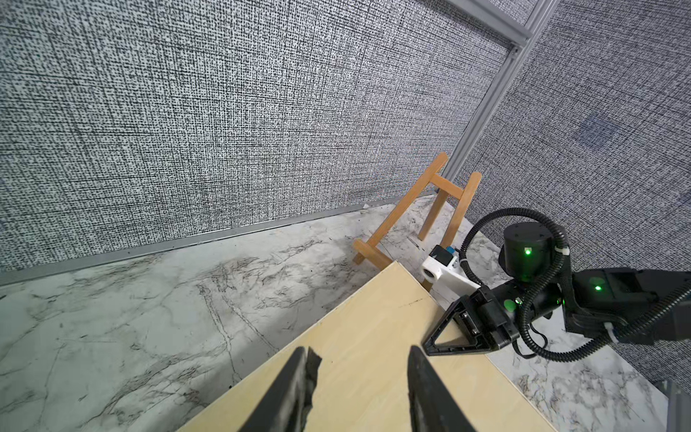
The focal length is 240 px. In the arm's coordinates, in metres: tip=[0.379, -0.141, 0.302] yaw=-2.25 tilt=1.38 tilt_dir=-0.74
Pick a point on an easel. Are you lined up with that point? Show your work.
Easel: pixel (368, 251)
Spot straight below the gripper: below the image
Offset right in the image: about 0.103 m
Offset up in the image: about 0.303 m
Image right, in the arm's axes = (cos(yaw), sin(yaw)) = (cos(-2.25), sin(-2.25)) = (-0.628, -0.778)
Image up, in the arm's axes = (-sin(yaw), cos(yaw)) = (0.778, -0.628)
Move = offset right * image right + offset up * image up = 0.103 * (-0.628, -0.778) + 0.303 * (0.778, -0.628) = (0.171, -0.270) m
Target = tip + move = (0.379, -0.141) + (0.171, -0.270) = (0.550, -0.411) m
Length of the move = sqrt(0.171^2 + (-0.270)^2) = 0.320 m
Lined up (within 0.02 m)? 0.320 >= 0.02, so no
